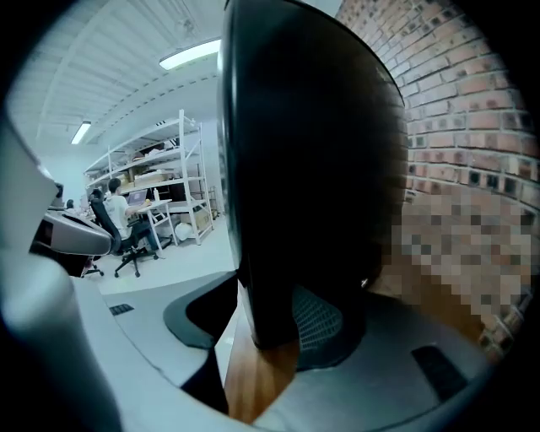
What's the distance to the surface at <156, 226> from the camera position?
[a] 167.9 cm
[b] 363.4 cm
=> [a] 167.9 cm
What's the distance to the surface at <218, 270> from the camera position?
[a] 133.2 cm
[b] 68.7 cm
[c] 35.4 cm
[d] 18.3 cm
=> [a] 133.2 cm
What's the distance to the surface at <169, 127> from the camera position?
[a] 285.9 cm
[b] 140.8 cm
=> [b] 140.8 cm
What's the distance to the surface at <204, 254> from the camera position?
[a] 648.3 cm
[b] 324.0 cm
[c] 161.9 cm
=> [c] 161.9 cm
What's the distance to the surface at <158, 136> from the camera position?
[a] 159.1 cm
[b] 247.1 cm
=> [a] 159.1 cm
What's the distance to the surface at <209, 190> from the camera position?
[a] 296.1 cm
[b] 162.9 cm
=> [a] 296.1 cm
